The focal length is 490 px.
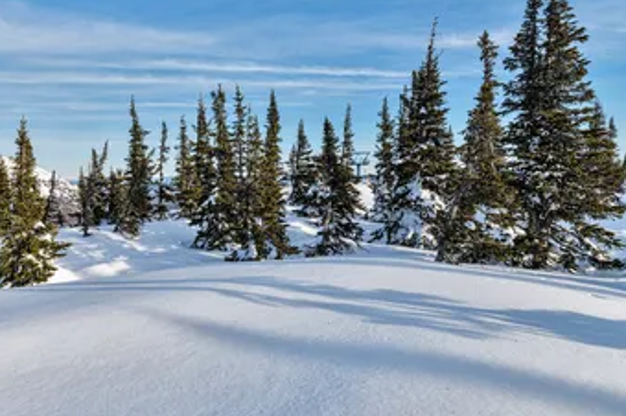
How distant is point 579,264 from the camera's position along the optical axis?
2409cm

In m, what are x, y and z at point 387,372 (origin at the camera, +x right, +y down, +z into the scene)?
(0.85, 2.01, 6.36)

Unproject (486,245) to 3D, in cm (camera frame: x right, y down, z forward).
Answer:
(730, 160, 2313)

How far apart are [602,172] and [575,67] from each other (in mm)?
4754

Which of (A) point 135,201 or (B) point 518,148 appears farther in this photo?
(A) point 135,201

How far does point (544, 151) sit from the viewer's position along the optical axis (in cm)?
2292

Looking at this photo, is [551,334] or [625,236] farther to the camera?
[625,236]

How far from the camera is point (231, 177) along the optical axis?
33786mm

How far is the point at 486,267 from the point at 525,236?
6.17m

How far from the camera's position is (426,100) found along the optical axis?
28140 mm

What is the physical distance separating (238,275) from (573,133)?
1696 centimetres

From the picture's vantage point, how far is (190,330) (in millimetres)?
7673

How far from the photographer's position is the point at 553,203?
23.1 m

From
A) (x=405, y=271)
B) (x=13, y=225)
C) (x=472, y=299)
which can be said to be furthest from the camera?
(x=13, y=225)

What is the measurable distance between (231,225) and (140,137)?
20303 mm

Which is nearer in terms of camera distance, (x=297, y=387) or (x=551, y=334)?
(x=297, y=387)

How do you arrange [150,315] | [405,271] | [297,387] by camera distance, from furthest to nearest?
[405,271] > [150,315] > [297,387]

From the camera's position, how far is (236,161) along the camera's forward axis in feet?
112

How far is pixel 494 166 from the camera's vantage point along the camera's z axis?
853 inches

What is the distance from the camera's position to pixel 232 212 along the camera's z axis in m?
33.8

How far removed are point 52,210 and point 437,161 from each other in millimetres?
47614

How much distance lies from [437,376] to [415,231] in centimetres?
2310

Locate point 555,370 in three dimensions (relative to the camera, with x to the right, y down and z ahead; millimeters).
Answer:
(2965, 2045, 6956)
